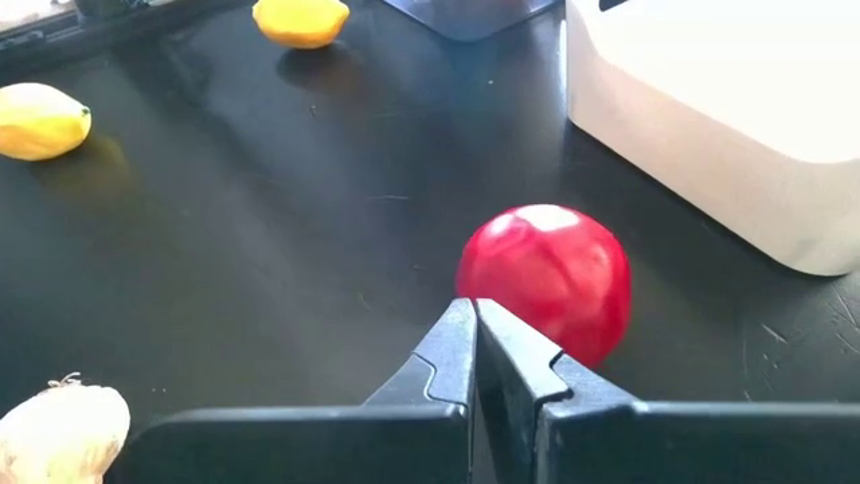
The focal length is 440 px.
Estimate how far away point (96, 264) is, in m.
0.254
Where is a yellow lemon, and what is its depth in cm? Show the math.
Pixel: (300, 24)
Endpoints: (257, 24), (341, 24)
Apparent span = 341 − 257 = 84 px
Physical span ≈ 7.0 cm
Distance from the camera = focal length × physical span / apparent span = 440 × 7.0 / 84 = 36.7 cm
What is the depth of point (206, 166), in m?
0.299
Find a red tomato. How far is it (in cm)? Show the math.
Pixel: (544, 264)
Endpoints: (478, 231), (629, 314)
Apparent span = √((629 − 478)² + (314 − 231)²) = 172 px
Physical span ≈ 6.4 cm
Distance from the camera = focal length × physical span / apparent span = 440 × 6.4 / 172 = 16.4 cm
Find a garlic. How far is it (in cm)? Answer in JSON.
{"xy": [63, 430], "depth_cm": 16.2}
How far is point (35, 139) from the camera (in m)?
0.302
